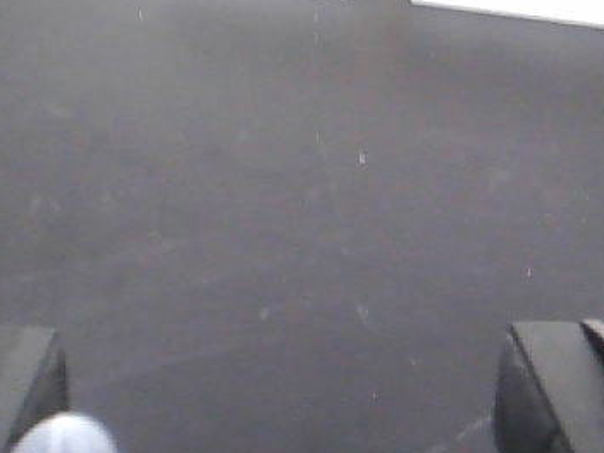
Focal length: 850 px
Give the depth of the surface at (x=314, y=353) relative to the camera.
approximately 13.6 in
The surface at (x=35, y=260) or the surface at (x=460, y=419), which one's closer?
the surface at (x=460, y=419)
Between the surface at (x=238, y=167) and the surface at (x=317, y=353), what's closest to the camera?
the surface at (x=317, y=353)
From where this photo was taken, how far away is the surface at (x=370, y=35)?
approximately 19.0 in
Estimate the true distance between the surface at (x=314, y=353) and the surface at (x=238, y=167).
approximately 4.4 in
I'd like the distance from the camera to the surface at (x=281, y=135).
approximately 17.0 in
